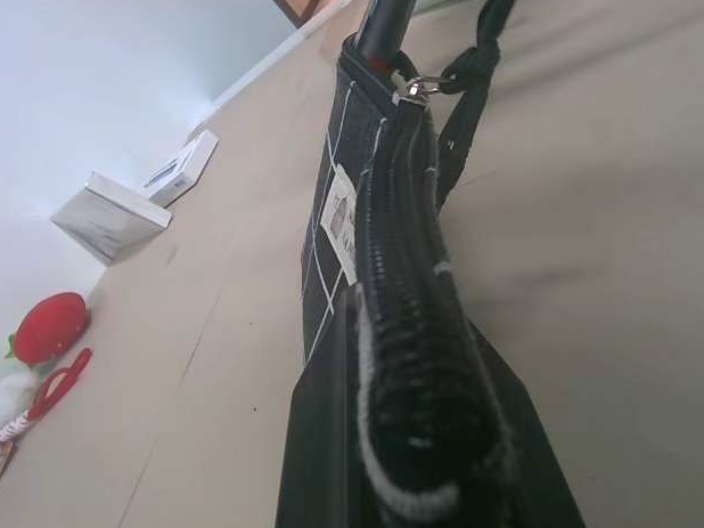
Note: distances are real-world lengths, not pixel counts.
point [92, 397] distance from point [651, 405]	40 cm
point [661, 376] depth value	11 cm
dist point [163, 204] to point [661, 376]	60 cm
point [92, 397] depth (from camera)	37 cm
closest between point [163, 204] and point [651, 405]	point [651, 405]
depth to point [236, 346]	26 cm
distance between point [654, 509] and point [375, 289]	9 cm
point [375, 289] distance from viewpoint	6 cm
